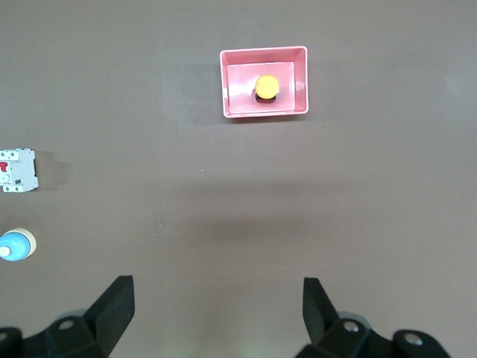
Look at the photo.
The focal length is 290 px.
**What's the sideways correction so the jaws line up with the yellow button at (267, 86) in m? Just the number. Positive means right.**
0.057

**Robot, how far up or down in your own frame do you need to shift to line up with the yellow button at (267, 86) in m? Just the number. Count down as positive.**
-0.176

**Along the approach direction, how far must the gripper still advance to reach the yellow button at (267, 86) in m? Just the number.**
0.325

